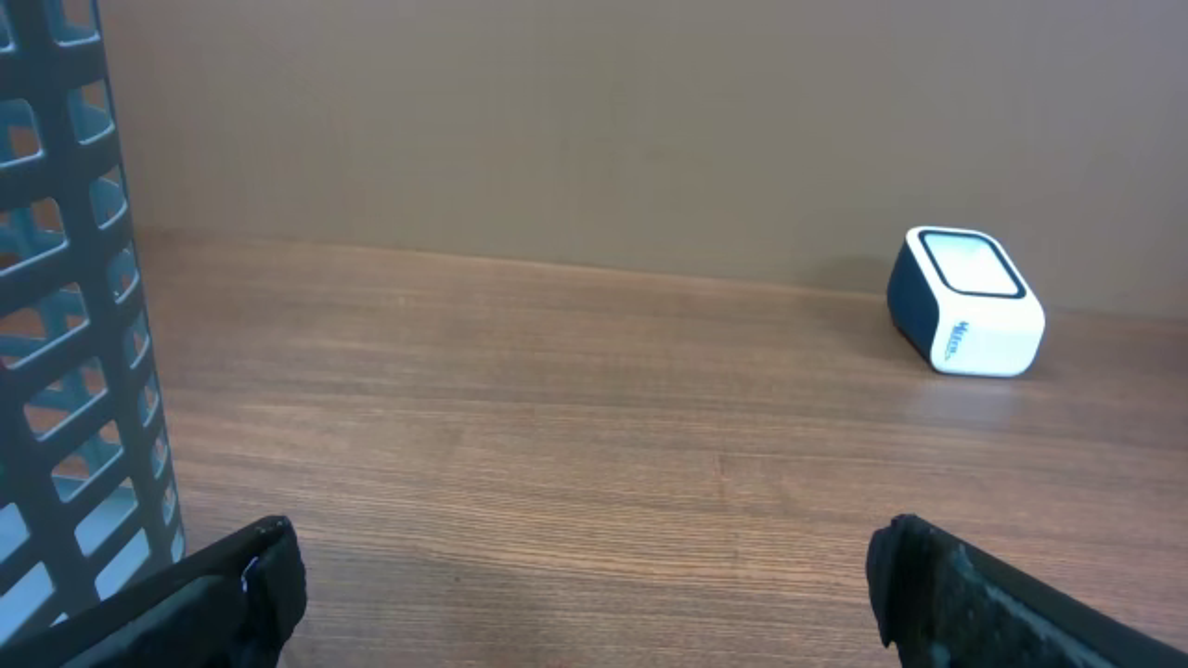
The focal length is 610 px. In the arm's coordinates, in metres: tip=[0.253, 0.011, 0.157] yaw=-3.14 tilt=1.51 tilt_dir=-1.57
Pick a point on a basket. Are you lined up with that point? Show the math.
Basket: pixel (65, 334)
Spot straight below the gripper: below the picture
Offset right in the picture ≈ -0.144 m
Offset up in the picture ≈ 0.075 m
Picture right, in the arm's axes = (cos(yaw), sin(yaw)) = (cos(-3.14), sin(-3.14)) = (-1.000, -0.002)
Picture up, in the arm's axes = (-sin(yaw), cos(yaw)) = (0.002, -1.000)
Move = offset right · picture right + offset up · picture up = -0.144 · (-1.000, -0.002) + 0.075 · (0.002, -1.000) = (0.144, -0.075) m
Target = tip + move = (0.253, 0.011) + (0.144, -0.075) = (0.397, -0.064) m
Distance to move = √(0.144² + (-0.075)²) = 0.162 m
Lined up (within 0.02 m)? 0.162 ≥ 0.02, so no
